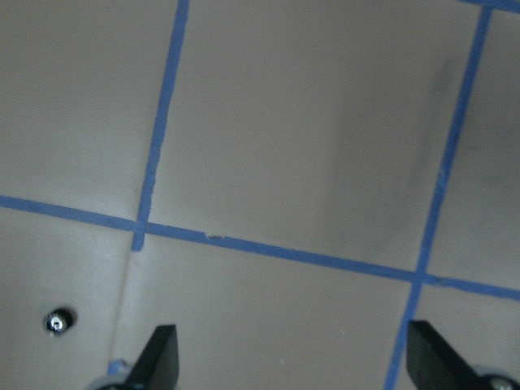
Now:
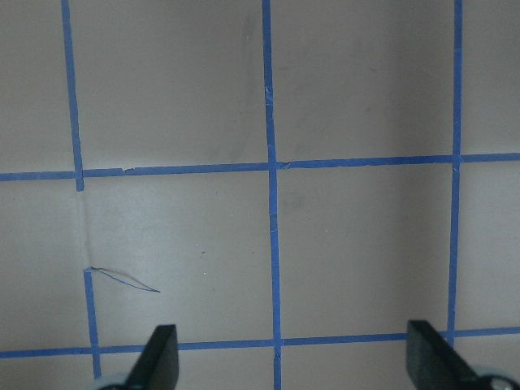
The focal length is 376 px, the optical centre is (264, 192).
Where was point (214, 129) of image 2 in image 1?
[352, 208]
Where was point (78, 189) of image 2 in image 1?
[134, 247]
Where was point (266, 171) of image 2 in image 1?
[408, 283]
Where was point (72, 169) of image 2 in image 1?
[133, 218]
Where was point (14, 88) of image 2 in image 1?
[76, 80]
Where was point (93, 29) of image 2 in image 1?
[218, 23]
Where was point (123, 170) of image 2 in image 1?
[207, 236]
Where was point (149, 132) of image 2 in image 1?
[259, 190]
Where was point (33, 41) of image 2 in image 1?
[124, 17]
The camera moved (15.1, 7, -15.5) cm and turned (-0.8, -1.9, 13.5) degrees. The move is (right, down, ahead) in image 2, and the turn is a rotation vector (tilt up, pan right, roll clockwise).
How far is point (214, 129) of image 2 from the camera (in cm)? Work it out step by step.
Match in image 1: (352, 208)
Lens distortion: small
With the camera's turn undone = (352, 208) rotated by (0.8, 1.9, -13.5) degrees = (366, 180)
Disparity in x = 366 - 214 = 152 px
Pixels from centre = 366 - 264 = 102 px
Depth = (focal length * move right - pixels from centre * move ahead) / disparity = (376 * 15.1 - 102 * (-15.5)) / 152 = (5677.6 - (-1581)) / 152 = 7258.6 / 152 = 47.8 cm
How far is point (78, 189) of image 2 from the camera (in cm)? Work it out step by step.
Match in image 1: (134, 247)
Lens distortion: small
With the camera's turn undone = (134, 247) rotated by (0.8, 1.9, -13.5) degrees = (164, 268)
Disparity in x = 164 - 78 = 86 px
Pixels from centre = 164 - 264 = -100 px
Depth = (focal length * move right - pixels from centre * move ahead) / disparity = (376 * 15.1 - (-100) * (-15.5)) / 86 = (5677.6 - 1550) / 86 = 4127.6 / 86 = 48.0 cm
